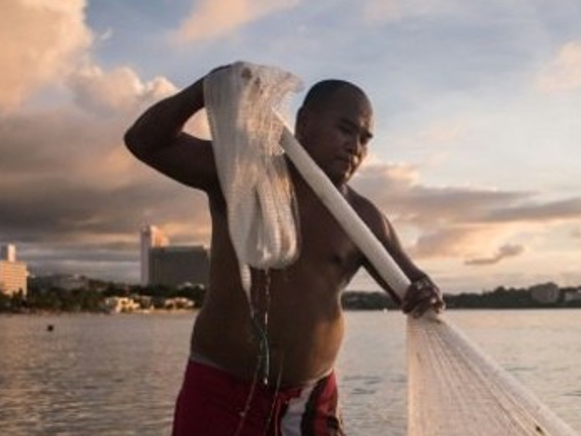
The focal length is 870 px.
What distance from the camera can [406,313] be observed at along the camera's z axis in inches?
115

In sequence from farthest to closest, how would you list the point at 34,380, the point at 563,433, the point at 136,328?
the point at 136,328
the point at 34,380
the point at 563,433

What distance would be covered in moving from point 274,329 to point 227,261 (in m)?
0.33

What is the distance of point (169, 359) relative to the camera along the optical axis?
25.7 m

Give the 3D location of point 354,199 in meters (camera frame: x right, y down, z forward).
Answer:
(0.28, -0.08, 3.72)

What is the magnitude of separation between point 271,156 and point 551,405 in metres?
10.5

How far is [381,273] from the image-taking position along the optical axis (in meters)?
3.10

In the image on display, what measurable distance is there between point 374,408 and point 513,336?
1355 inches

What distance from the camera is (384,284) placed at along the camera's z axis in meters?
3.21

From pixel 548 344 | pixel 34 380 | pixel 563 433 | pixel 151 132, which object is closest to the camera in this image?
pixel 563 433

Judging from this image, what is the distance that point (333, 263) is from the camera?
11.8 feet

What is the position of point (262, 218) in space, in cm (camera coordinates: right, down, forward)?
(-10, 0, 322)

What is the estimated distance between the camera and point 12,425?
1083 cm

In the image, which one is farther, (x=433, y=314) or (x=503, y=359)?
(x=503, y=359)

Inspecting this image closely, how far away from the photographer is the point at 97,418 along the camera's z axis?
11.5 m

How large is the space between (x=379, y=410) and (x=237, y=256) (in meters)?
9.14

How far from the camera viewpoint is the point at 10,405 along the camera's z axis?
525 inches

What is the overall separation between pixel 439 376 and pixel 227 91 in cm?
124

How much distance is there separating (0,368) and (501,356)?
14.4 meters

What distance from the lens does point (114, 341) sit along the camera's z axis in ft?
141

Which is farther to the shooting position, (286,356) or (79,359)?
(79,359)

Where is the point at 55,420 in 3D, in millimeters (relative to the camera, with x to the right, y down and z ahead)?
(-2894, 2536, 11296)

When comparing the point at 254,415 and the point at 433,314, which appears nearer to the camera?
the point at 433,314
